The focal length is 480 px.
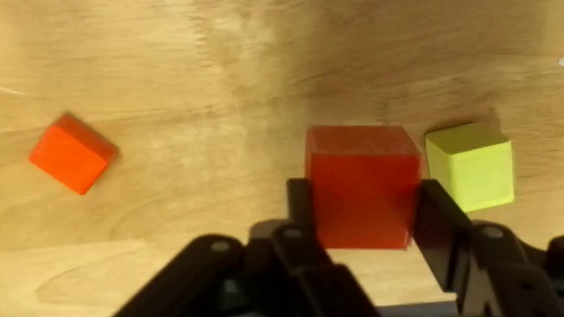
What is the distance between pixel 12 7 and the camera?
8.86 inches

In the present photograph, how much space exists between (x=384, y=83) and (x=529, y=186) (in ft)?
0.332

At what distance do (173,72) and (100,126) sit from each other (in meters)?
0.051

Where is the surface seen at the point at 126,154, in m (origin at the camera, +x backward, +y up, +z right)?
(-0.259, 0.002, -0.084)

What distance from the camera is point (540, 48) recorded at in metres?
0.225

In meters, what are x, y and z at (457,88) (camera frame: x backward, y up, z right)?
(-0.235, 0.034, 0.086)

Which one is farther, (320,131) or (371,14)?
(371,14)

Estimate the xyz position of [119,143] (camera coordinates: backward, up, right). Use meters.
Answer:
(-0.255, 0.008, -0.087)

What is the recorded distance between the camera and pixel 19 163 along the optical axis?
0.866 feet

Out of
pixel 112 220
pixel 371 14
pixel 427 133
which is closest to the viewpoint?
pixel 371 14

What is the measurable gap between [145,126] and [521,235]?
21.9 cm

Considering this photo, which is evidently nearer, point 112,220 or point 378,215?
point 378,215

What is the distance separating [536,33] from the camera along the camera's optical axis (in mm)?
221

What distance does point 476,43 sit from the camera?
22.5 cm

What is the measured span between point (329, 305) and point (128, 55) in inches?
7.22

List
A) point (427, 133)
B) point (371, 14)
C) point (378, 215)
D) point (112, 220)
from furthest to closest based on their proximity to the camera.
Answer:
point (112, 220), point (427, 133), point (371, 14), point (378, 215)

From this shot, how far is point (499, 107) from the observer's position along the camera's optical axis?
0.239 m

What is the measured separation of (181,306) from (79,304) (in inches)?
9.95

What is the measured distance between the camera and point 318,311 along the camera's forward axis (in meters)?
0.088

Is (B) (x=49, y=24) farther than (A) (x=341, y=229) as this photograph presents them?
Yes

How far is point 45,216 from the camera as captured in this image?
280 millimetres

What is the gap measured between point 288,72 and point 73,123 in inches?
4.45

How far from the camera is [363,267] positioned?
0.945 ft
